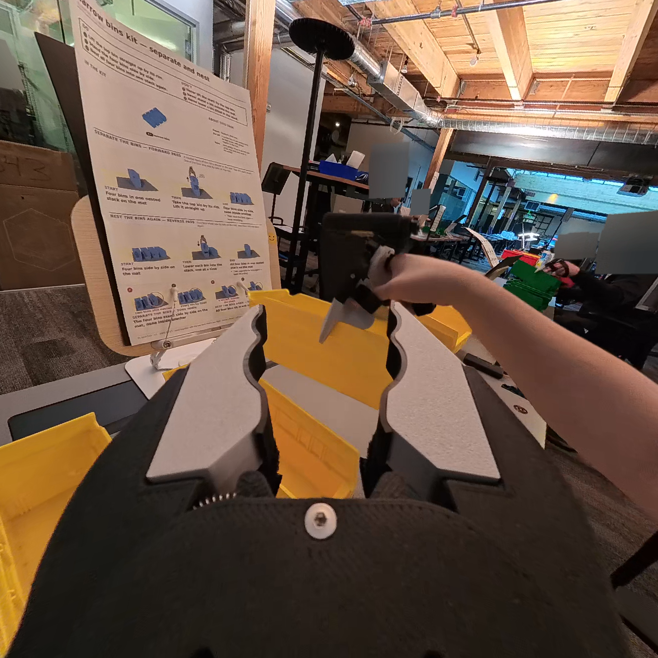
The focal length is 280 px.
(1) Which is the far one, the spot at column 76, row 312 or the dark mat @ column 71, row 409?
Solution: That would be the spot at column 76, row 312.
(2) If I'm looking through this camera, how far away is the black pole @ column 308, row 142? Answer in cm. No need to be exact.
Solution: Its depth is about 192 cm.
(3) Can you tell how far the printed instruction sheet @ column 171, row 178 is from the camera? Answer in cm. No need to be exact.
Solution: It's about 43 cm away.
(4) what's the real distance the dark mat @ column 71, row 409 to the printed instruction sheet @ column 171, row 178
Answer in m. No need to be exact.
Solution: The distance is about 0.41 m.
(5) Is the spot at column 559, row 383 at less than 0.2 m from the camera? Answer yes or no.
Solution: No.
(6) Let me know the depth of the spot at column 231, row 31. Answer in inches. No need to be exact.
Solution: Around 125 in.
